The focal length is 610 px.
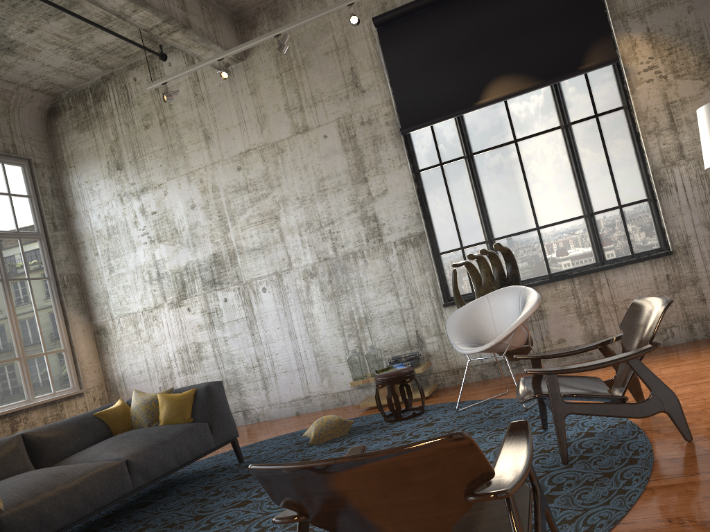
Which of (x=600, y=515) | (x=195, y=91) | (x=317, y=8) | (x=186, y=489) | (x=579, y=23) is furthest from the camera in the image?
(x=195, y=91)

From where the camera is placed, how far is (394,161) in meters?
7.43

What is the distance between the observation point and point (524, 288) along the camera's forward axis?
5727 mm

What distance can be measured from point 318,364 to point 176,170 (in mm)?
3313

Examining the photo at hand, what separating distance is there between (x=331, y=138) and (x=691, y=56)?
4029 millimetres

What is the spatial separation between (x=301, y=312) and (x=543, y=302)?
3.00 meters

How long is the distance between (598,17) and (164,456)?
615cm

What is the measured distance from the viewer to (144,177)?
8.63 metres

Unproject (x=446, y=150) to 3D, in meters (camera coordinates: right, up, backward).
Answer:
(1.09, 1.61, -7.32)

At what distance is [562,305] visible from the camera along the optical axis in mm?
6873

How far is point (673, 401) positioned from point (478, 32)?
5.01 meters

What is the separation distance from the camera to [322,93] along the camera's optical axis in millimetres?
7690

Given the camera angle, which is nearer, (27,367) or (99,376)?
(27,367)

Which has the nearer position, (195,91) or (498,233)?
(498,233)

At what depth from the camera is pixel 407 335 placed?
24.5 ft

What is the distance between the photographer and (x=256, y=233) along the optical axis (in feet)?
26.6

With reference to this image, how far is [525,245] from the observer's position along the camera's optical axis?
7072 millimetres

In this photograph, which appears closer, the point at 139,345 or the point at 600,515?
the point at 600,515

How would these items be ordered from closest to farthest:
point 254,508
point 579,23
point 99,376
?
point 254,508 < point 579,23 < point 99,376

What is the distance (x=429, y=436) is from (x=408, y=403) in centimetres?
130

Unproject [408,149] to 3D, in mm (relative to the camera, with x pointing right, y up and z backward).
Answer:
(650, 1653, -7436)

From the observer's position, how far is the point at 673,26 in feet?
20.9

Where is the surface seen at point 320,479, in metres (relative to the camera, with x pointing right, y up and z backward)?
(-0.10, -0.58, -1.83)
